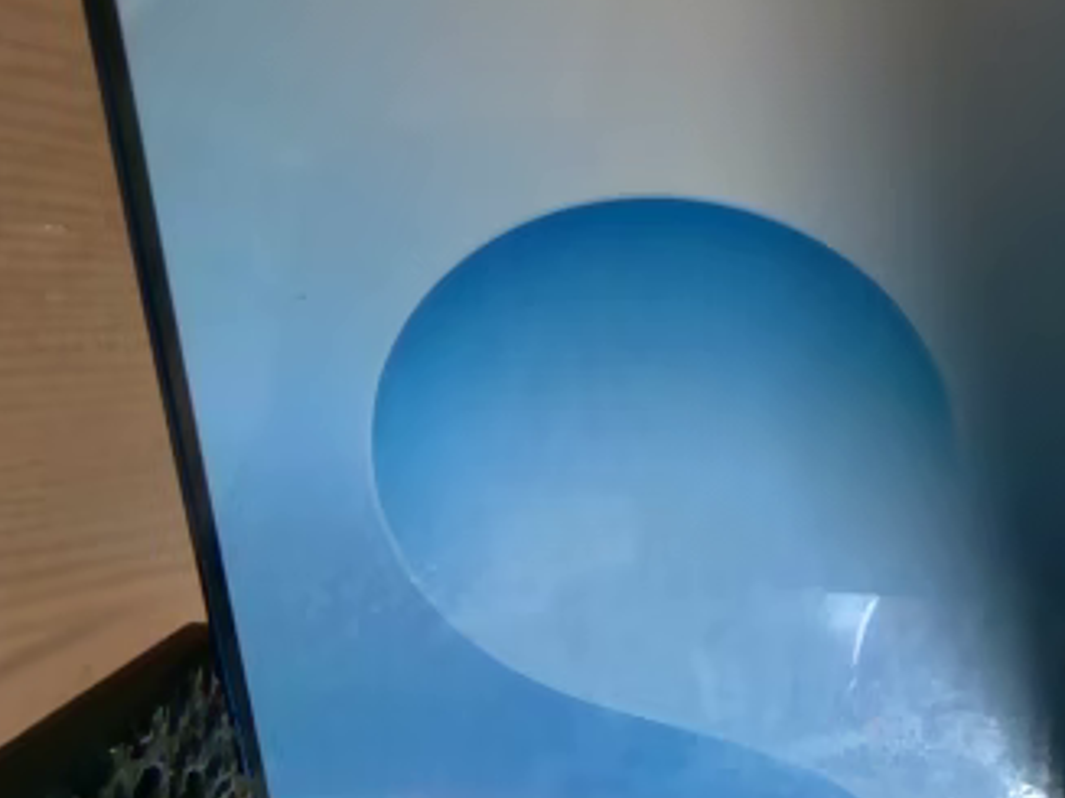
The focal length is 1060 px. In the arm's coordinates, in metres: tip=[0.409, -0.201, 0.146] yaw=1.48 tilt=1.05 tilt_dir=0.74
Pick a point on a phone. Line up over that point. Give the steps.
Phone: pixel (688, 63)
Going straight down, the gripper lands at: (667, 687)
Gap right in the image ~ 0.027 m
Gap up in the image ~ 0.045 m
Image right, in the arm's axes = (cos(yaw), sin(yaw)) = (cos(1.48), sin(1.48)) = (0.091, 0.996)
Image up, in the arm's axes = (-sin(yaw), cos(yaw)) = (-0.996, 0.091)
Move = gap right * image right + gap up * image up = 0.027 * (0.091, 0.996) + 0.045 * (-0.996, 0.091) = (-0.042, 0.031) m
Target = tip + move = (0.409, -0.201) + (-0.042, 0.031) = (0.367, -0.170) m
Length of the move = sqrt((-0.042)**2 + 0.031**2) = 0.052 m
Already lined up (within 0.02 m)? 0.052 >= 0.02, so no
